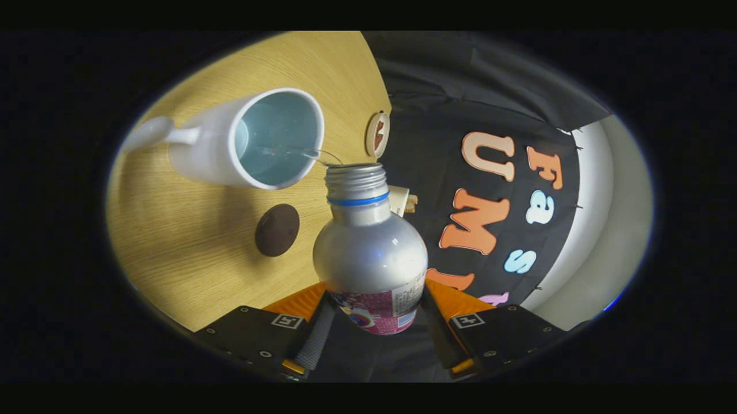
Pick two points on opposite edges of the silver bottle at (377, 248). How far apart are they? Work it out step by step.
True span ~ 6.6 cm
Edges: (316, 239), (427, 257)
Span in the image = sqrt((427 - 316)**2 + (257 - 239)**2) = 112 px
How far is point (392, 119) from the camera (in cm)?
86.8
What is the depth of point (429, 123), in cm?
82.5
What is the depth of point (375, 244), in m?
0.090
